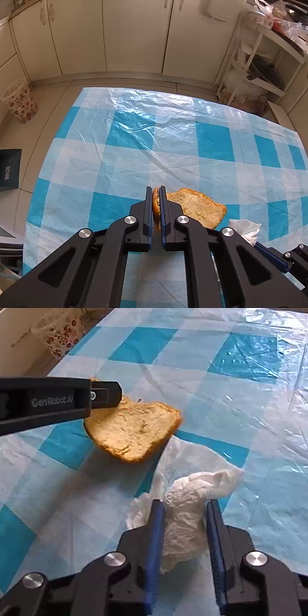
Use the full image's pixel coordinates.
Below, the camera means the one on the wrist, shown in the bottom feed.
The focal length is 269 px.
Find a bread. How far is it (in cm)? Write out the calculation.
Location: (136, 430)
Edge pixels: (102, 449), (155, 402)
Size in pixels = sqrt((155 - 102)**2 + (449 - 402)**2) = 71 px
Actual size ~ 4.8 cm
Depth = focal length * actual size / size in pixels = 269 * 4.8 / 71 = 18.2 cm
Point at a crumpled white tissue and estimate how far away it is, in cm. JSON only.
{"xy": [186, 522], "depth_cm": 11.8}
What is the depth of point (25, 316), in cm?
98.4
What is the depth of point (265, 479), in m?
0.15
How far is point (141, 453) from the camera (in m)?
0.17
